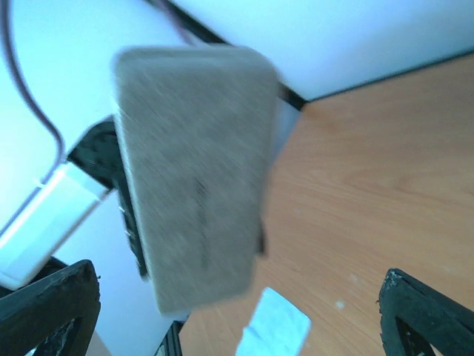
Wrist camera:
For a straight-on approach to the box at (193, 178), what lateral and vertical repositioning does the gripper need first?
The lateral and vertical move bringing the gripper in line with the box at (193, 178) is 2.2 cm left and 0.9 cm up.

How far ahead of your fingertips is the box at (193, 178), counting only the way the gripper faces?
Along the gripper's pointing direction, the box at (193, 178) lies ahead of the fingertips by 5.1 cm.

